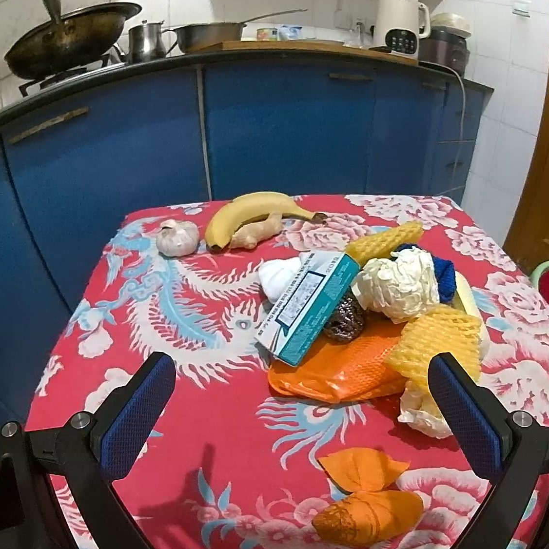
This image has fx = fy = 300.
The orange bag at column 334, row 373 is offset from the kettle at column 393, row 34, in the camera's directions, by 276 millimeters to the left, 848 millimeters down and 541 millimeters back.
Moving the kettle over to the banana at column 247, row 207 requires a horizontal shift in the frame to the left.
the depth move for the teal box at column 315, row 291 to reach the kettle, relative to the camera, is farther
